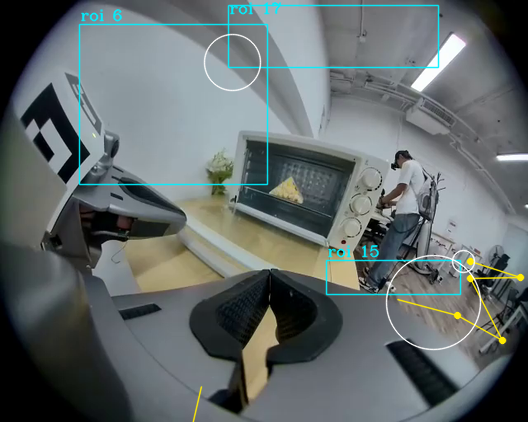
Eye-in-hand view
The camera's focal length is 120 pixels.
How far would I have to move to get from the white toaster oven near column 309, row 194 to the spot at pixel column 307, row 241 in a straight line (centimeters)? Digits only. 14.1
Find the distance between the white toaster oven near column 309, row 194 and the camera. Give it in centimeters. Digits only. 34.9
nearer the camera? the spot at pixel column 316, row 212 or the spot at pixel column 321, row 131 spot at pixel column 316, row 212
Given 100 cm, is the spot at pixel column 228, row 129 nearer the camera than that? yes
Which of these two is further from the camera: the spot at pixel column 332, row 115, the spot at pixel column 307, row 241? spot at pixel column 332, row 115
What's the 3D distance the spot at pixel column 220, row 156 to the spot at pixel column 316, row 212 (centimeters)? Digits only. 41.7
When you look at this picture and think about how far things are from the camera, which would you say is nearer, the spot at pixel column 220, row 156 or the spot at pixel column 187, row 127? spot at pixel column 187, row 127
